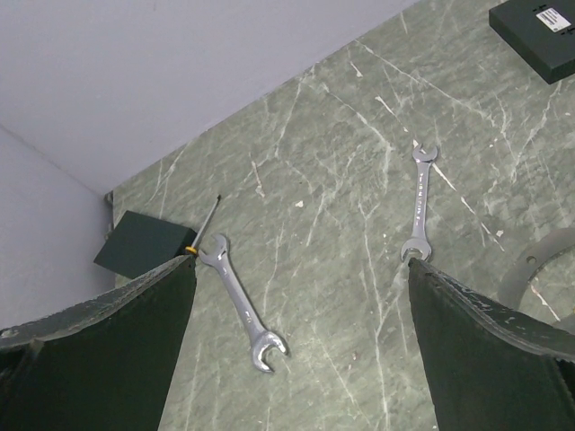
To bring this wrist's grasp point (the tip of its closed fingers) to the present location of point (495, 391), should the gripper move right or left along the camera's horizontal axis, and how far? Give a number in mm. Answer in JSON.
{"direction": "right", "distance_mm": 36}

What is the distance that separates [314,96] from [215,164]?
20.5 cm

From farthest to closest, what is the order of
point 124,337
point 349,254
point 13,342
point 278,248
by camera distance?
point 278,248
point 349,254
point 124,337
point 13,342

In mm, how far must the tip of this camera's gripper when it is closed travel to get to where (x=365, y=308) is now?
306

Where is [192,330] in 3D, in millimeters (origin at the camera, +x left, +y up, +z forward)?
(124, -152, 520)

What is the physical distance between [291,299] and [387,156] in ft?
0.756

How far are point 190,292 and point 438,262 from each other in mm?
342

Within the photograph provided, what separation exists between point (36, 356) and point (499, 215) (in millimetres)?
445

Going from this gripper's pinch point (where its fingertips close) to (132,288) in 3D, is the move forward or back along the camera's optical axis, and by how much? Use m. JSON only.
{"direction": "back", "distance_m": 0.040}

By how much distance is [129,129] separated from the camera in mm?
705

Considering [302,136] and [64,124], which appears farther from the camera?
[64,124]

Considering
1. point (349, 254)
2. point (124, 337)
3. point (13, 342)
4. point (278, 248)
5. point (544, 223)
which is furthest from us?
point (278, 248)

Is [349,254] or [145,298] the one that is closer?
[145,298]

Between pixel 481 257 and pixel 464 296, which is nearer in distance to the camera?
pixel 464 296

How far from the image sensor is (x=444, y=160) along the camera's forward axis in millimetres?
480

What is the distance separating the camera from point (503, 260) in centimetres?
38.9

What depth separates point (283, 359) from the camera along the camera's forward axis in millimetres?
444

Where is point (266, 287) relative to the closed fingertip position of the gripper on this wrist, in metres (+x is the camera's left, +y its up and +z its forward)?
(0.032, -0.075, 0.354)

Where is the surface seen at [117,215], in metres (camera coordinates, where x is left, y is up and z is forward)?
(0.307, 0.001, 0.726)

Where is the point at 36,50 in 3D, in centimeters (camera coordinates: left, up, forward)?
(35.6, 23.4, 57.6)

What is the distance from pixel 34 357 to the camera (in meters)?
0.067

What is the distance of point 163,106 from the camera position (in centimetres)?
68.9

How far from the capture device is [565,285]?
1.154ft

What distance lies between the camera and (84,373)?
0.081m

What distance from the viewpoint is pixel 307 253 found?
1.646ft

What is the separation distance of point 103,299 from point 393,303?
36.4 centimetres

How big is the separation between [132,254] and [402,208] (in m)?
0.410
